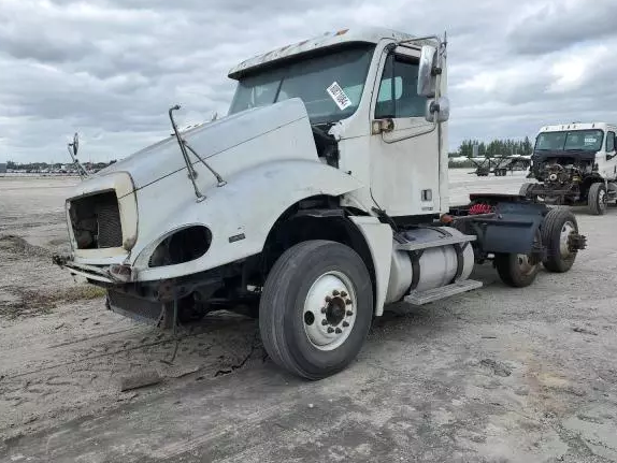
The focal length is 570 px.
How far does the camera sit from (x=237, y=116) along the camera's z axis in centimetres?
462

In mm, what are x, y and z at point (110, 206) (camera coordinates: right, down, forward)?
(-1454, -182, 4220)

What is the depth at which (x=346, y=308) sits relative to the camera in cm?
460

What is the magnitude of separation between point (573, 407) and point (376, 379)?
4.64 feet

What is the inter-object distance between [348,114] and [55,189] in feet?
118

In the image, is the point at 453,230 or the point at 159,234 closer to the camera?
the point at 159,234

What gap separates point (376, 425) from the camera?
3706 millimetres

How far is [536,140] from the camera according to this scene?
20048mm

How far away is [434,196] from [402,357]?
1909 mm

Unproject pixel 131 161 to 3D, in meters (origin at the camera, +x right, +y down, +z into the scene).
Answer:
(-1.31, -0.52, 4.25)

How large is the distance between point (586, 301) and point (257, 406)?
475cm

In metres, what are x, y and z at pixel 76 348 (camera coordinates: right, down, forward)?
(-2.20, 1.11, 5.46)

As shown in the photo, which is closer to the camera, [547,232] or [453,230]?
[453,230]

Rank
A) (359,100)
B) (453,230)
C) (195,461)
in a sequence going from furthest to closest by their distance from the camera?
1. (453,230)
2. (359,100)
3. (195,461)

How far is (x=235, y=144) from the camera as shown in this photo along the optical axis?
14.2 feet

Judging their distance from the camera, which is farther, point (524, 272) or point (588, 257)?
point (588, 257)

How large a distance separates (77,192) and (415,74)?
3385mm

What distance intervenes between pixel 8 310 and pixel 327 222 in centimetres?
447

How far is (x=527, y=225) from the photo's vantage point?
727 cm

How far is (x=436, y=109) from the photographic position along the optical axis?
16.7 ft

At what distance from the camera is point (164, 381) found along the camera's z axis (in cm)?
461

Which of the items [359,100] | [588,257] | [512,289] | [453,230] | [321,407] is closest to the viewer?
[321,407]

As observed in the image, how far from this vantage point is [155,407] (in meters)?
4.11
